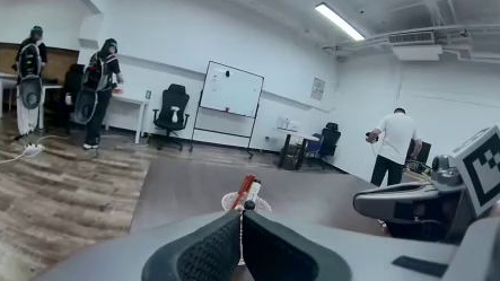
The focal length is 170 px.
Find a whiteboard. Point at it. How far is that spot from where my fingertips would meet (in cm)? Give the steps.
Where the fingertips would meet: pixel (252, 204), depth ≈ 11.0 cm
Whiteboard: pixel (233, 90), depth ≈ 331.7 cm
Ahead = object depth − fingertip depth = 331.7 − 11.0 = 320.7 cm
Right of the fingertips ≈ -15.4 cm
Down from the fingertips ≈ -76.4 cm
Total distance = √(ahead² + right² + down²) = √(320.7² + (-15.4)² + (-76.4)²) = 330.0 cm
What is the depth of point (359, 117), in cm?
368.2
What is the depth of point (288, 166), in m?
3.55
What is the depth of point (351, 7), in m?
2.51
